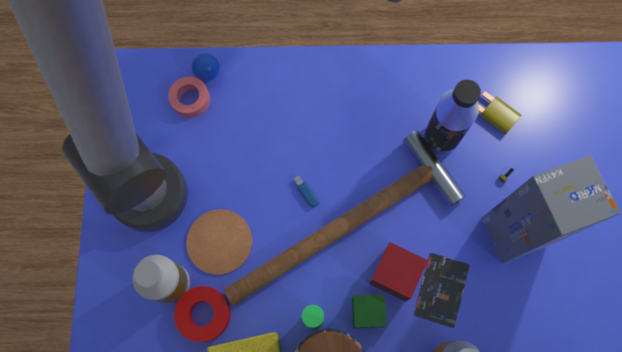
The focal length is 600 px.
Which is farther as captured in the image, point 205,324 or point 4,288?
point 4,288

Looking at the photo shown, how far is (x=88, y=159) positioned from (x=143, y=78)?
0.294m

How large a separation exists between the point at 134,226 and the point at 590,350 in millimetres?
605

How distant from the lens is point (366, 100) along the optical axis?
0.864 meters

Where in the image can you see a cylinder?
[312, 317]

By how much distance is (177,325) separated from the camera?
764 millimetres

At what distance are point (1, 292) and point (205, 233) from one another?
1.153 metres

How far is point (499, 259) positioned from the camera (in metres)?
0.798

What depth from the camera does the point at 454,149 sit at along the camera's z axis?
83.3 centimetres

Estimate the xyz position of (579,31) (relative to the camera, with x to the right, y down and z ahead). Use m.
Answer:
(0.831, -0.448, 1.868)

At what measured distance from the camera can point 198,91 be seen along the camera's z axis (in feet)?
2.843

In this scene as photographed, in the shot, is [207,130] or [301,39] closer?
[207,130]

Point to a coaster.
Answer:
(219,242)

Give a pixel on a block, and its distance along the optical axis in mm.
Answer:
(398, 272), 745 mm

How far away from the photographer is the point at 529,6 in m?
1.894

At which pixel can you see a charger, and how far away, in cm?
(499,114), 83.6 cm

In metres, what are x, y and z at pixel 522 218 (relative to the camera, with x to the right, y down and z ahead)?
(0.237, 0.047, 0.677)

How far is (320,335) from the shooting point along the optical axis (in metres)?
0.647

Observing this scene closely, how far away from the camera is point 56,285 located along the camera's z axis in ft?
5.518

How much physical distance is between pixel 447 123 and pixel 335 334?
286 millimetres

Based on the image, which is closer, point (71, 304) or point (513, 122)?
point (513, 122)
